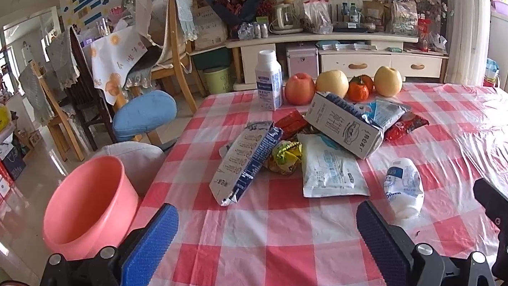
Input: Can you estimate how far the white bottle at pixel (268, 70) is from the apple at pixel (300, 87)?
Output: 0.084 meters
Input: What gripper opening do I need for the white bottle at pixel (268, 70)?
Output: 0.057 meters
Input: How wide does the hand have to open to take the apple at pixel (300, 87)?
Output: 0.071 meters
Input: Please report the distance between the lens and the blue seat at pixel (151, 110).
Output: 0.707 meters
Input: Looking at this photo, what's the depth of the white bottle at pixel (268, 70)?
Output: 0.453 meters
